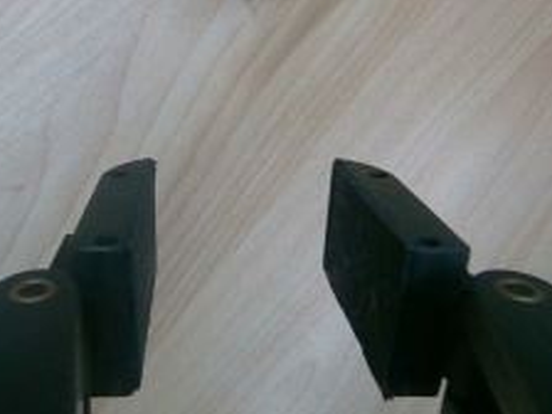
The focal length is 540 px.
**Question:** So how far away from us is pixel (338, 33) in this picture? (Unit: cm) Roughly is fine.
**Answer:** 23 cm or so.

**Question:** Estimate how far from the lens pixel (338, 346) is. (Unit: cm) Roughly is fine.
**Answer:** It's roughly 20 cm from the lens.

**Question:** What's the distance to pixel (486, 336) from the camera position? (Unit: cm) Roughly is fine.
**Answer:** I'd say 7 cm.

**Question:** How much distance separates the camera from pixel (351, 75)? (Unit: cm) Roughly is fine.
**Answer:** It's roughly 22 cm from the lens.

